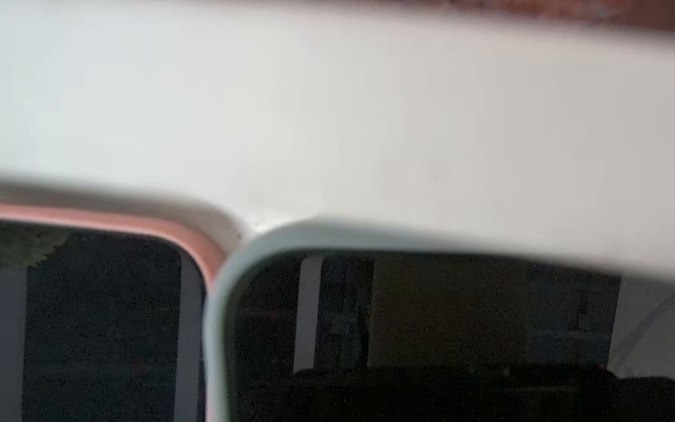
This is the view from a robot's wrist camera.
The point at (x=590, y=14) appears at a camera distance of 85 mm.
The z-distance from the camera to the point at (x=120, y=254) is 111 mm.
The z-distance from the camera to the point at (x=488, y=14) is 92 mm.
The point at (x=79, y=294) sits 112 mm from the camera.
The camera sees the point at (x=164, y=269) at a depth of 110 mm.
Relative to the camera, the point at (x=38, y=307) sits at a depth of 113 mm.
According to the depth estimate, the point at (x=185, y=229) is 111 mm from the camera.
